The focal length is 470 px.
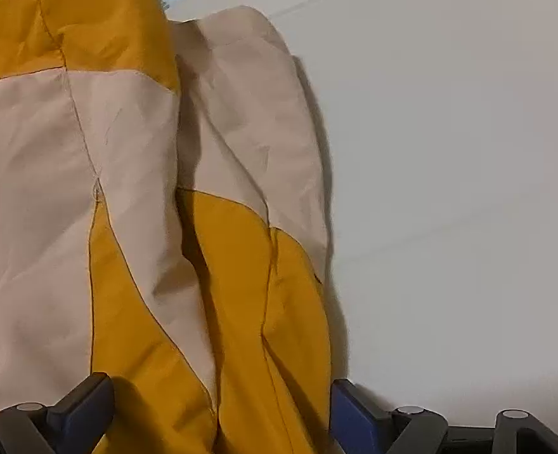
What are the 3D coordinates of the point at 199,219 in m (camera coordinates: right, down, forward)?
(-0.028, -0.003, 0.169)

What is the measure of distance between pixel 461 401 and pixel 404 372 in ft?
0.08

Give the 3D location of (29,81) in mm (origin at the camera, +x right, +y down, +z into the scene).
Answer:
(-107, -67, 182)

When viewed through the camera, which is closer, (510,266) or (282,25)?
(510,266)

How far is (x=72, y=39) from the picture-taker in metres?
0.19

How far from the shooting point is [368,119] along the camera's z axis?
0.22 meters

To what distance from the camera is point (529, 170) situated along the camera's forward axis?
182mm

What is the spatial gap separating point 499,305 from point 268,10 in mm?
215

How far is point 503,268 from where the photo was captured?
169mm

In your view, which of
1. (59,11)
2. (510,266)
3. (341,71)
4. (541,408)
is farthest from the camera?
(341,71)

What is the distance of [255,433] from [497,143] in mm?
155

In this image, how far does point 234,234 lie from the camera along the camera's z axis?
0.549 feet

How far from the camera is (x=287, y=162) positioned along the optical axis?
0.19 metres

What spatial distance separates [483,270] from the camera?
0.17 meters

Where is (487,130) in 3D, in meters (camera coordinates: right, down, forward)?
(0.094, -0.044, 0.196)

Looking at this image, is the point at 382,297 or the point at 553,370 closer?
the point at 553,370

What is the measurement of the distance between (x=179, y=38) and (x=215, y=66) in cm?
2.6

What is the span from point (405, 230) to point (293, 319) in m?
0.07

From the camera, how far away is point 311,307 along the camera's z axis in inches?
6.09

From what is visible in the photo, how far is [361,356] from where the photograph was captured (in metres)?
0.17

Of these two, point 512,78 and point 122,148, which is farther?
point 512,78

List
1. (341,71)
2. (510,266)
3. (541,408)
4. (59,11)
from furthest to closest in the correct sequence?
(341,71)
(59,11)
(510,266)
(541,408)

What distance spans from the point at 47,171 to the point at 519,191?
0.19 m
